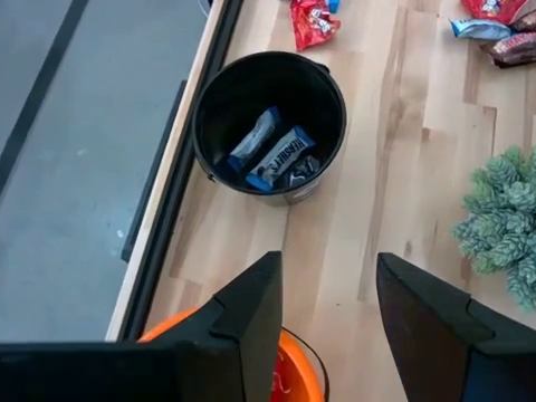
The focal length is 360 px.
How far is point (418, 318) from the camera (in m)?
0.078
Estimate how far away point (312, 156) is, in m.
0.436
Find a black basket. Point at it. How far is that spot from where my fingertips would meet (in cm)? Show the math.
Where the fingertips would meet: at (331, 267), depth: about 11.0 cm
Black basket: at (211, 112), depth: about 37.6 cm
Forward = object depth - fingertip depth = 37.6 - 11.0 = 26.6 cm
Right of the fingertips: about -10.0 cm
Down from the fingertips: about -11.5 cm
Total distance = sqrt(forward^2 + right^2 + down^2) = sqrt(26.6^2 + (-10.0)^2 + (-11.5)^2) = 30.7 cm
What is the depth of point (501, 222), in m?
0.311
